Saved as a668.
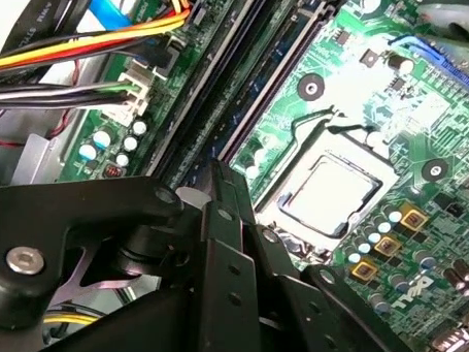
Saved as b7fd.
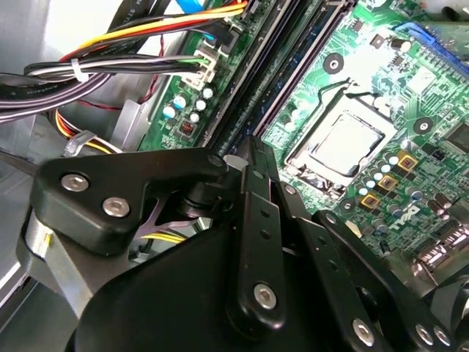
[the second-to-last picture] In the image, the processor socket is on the right.
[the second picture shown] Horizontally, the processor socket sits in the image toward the right.
